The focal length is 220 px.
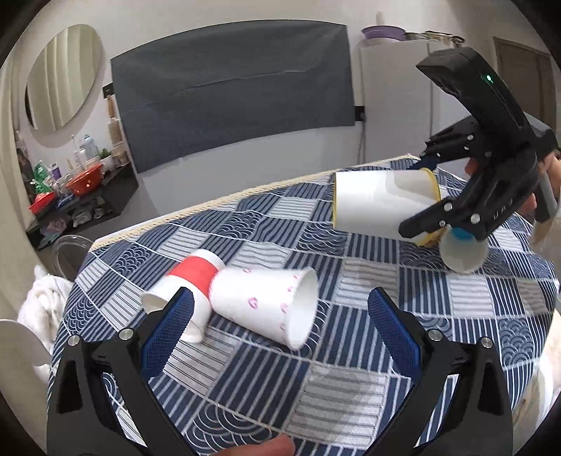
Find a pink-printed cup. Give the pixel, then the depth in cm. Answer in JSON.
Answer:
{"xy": [267, 301], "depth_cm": 16.2}

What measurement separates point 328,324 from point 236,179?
931mm

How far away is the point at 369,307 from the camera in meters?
0.110

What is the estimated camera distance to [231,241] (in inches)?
13.02

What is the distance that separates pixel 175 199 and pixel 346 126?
974mm

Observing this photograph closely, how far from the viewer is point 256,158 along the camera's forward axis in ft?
3.283

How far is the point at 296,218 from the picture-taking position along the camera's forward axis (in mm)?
363

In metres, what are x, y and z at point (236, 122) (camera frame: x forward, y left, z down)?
(0.879, 0.197, -0.477)

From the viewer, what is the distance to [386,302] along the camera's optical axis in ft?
0.303

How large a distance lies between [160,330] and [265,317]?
0.325ft

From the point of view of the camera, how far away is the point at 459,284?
0.201m

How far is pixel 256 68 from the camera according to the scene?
30.08 inches

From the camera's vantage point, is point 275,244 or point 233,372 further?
point 275,244

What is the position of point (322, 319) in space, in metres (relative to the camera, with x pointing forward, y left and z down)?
(0.206, -0.044, 0.094)

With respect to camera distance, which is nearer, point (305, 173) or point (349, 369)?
point (349, 369)

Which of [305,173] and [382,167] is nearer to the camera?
[382,167]

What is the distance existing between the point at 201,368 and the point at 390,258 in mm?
262

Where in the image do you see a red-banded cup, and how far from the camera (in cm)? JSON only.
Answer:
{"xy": [191, 276], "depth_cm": 19.6}

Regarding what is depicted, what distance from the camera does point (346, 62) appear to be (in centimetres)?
84.0
